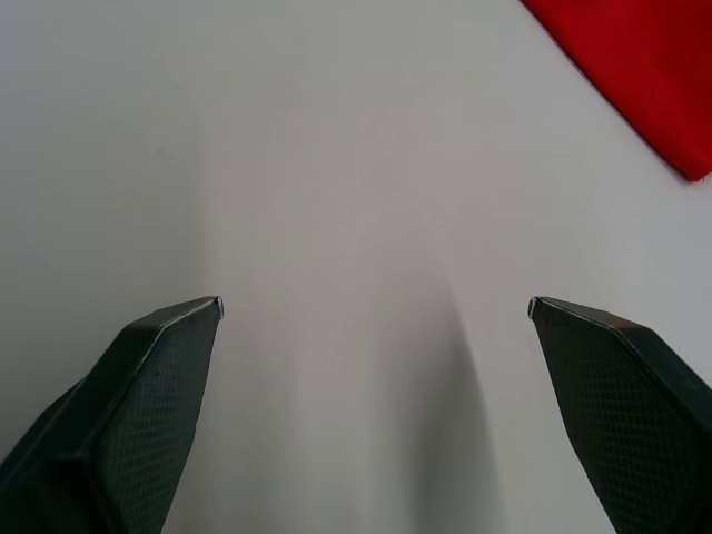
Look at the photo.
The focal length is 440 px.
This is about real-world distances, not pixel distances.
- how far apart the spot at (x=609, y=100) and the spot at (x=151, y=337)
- I get 22.2 cm.
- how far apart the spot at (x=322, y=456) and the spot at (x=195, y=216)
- I get 6.8 cm.
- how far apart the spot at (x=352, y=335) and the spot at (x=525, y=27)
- I get 18.6 cm.
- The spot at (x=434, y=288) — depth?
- 12.3 cm or so.
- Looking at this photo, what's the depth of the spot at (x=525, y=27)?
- Close to 21.0 cm.
